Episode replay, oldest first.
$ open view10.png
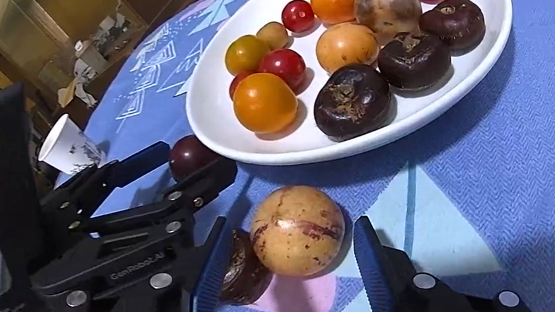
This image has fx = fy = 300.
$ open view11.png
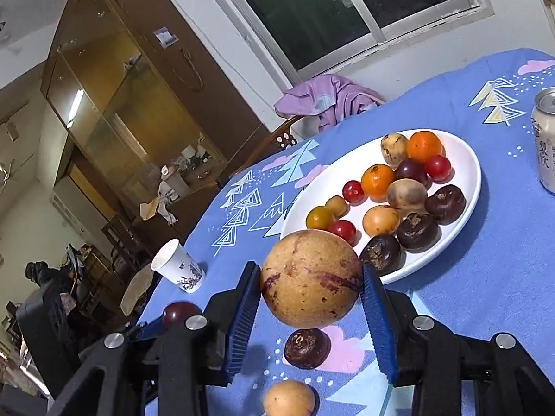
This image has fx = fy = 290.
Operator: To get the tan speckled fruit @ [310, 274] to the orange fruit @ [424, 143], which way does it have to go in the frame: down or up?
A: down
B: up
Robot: B
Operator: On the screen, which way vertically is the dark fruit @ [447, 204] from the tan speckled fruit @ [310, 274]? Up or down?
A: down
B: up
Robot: B
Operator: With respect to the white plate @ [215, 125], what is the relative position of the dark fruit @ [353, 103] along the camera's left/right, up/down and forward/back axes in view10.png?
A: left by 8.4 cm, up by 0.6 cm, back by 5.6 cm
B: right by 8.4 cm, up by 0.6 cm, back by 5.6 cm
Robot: B
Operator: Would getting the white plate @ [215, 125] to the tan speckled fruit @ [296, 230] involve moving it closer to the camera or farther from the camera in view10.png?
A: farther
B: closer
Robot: B
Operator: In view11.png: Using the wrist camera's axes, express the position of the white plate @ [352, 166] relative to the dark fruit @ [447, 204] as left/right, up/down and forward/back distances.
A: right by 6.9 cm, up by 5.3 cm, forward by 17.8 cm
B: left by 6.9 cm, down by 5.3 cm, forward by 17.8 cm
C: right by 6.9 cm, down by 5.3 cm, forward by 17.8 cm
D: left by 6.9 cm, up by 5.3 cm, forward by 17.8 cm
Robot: D
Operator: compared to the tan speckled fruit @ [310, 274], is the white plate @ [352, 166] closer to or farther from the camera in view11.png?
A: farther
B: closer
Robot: A
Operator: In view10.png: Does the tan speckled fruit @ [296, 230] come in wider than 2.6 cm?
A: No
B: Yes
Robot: B
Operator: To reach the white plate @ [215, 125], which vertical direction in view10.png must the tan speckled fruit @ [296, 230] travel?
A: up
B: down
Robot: A
